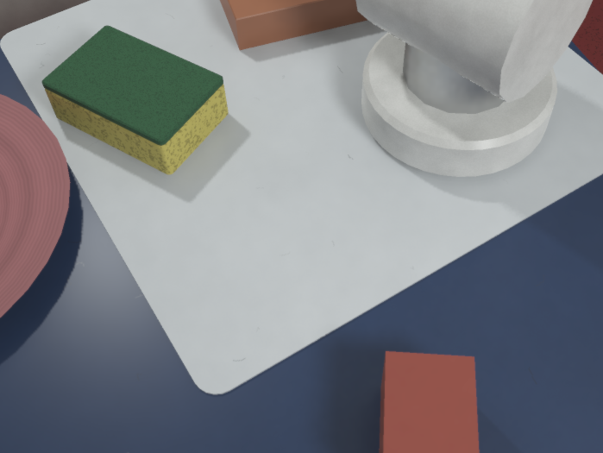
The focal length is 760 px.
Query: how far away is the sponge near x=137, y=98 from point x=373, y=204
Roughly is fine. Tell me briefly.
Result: Just about 17 centimeters.
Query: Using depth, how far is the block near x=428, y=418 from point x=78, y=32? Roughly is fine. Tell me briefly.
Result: Straight line: 42 centimeters.
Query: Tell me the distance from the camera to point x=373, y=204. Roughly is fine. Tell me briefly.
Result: 50 centimeters.
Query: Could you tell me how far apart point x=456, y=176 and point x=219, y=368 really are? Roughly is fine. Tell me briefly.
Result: roughly 20 centimeters
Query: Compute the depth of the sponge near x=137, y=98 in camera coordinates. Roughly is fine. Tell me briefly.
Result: Roughly 51 centimeters from the viewpoint.
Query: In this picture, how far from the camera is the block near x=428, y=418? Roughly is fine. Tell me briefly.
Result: 37 centimeters or so.
